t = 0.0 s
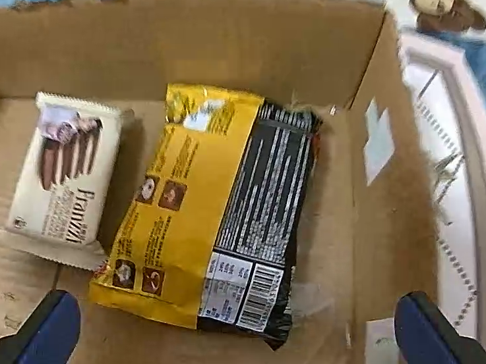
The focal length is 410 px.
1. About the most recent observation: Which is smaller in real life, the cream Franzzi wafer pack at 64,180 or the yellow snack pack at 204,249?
The cream Franzzi wafer pack
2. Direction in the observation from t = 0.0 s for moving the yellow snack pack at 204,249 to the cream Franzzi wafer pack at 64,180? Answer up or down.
Up
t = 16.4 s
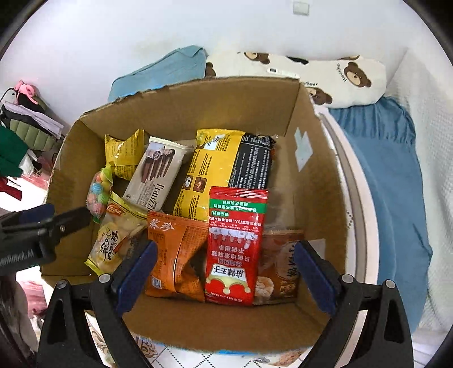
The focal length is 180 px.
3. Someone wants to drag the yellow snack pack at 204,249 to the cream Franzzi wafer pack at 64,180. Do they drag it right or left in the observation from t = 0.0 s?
Left
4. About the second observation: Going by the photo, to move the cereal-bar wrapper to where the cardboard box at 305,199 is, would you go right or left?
Right
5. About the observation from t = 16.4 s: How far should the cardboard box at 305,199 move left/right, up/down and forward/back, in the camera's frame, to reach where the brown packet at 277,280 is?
Left: 3.0 centimetres, then down: 8.5 centimetres, then back: 1.0 centimetres
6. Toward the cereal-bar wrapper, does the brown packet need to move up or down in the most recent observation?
Up
